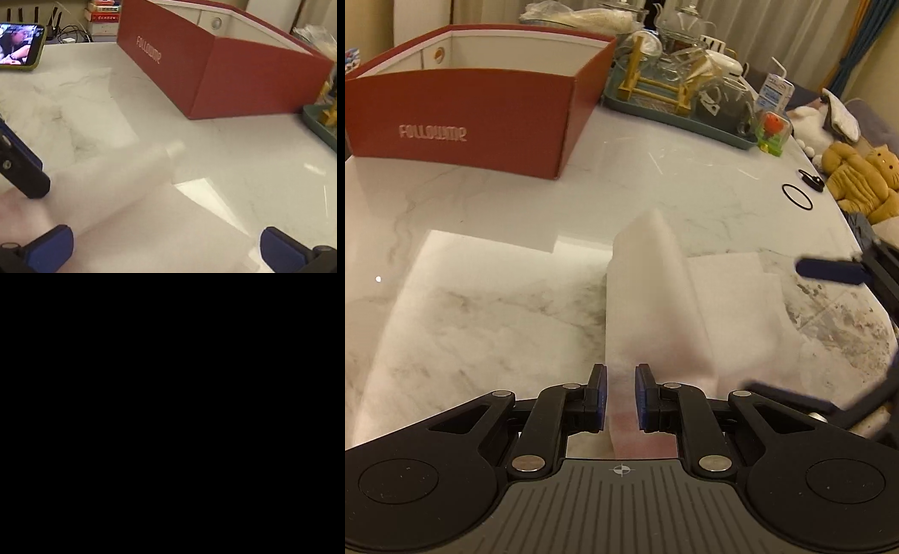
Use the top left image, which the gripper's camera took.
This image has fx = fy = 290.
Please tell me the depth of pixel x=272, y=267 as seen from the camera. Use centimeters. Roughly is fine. About 11 cm
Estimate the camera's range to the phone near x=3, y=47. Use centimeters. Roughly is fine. About 35 cm
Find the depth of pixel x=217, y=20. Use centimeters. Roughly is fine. About 58 cm
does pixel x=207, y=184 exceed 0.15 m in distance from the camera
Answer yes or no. Yes
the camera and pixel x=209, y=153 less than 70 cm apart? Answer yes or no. Yes
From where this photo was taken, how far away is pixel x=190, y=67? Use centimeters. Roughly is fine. About 32 cm
